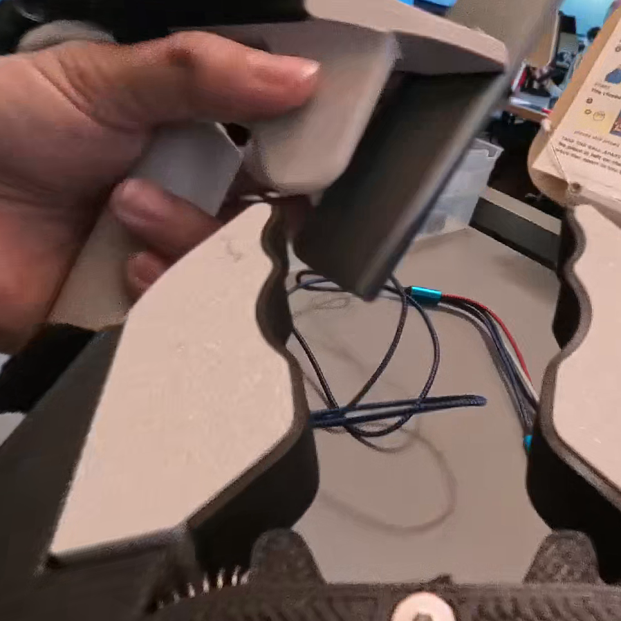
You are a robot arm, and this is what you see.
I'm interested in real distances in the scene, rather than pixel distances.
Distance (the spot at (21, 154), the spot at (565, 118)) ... 49cm
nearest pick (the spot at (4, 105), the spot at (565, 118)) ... The spot at (4, 105)
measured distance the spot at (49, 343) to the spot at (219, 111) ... 7cm
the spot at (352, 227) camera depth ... 15cm
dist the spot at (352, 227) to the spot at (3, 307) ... 10cm
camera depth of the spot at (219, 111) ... 14cm
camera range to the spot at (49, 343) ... 16cm
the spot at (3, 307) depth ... 17cm
